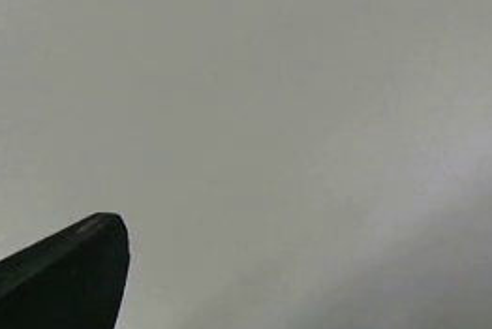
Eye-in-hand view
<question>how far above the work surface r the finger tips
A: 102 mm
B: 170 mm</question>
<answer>B: 170 mm</answer>
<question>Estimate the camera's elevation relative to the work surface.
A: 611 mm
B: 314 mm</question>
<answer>B: 314 mm</answer>
